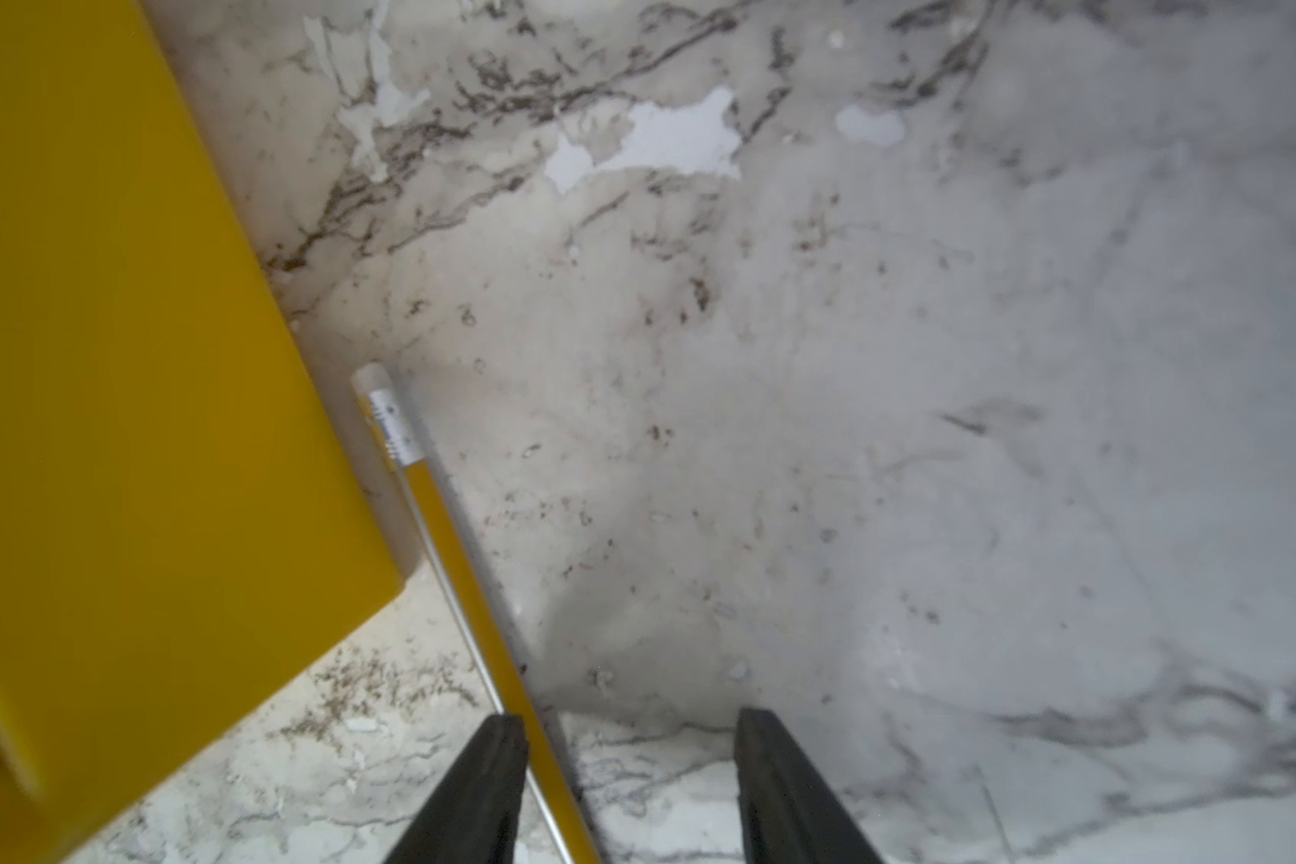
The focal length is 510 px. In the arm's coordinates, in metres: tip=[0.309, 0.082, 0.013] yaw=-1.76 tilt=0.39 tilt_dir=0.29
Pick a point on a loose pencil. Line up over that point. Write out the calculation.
Loose pencil: pixel (450, 540)
Where the gripper would land: (625, 721)
Error right in the image: about -0.036 m
Error up in the image: about 0.034 m
Image right, in the arm's axes = (cos(yaw), sin(yaw)) = (cos(-1.76), sin(-1.76)) = (-0.188, -0.982)
Image up, in the arm's axes = (-sin(yaw), cos(yaw)) = (0.982, -0.188)
Move = error right * image right + error up * image up = -0.036 * (-0.188, -0.982) + 0.034 * (0.982, -0.188) = (0.040, 0.029) m
Target = tip + move = (0.309, 0.082) + (0.040, 0.029) = (0.349, 0.111) m
Length of the move = sqrt(0.040^2 + 0.029^2) = 0.049 m
Lined up before the move (within 0.02 m)? 0.049 >= 0.02, so no
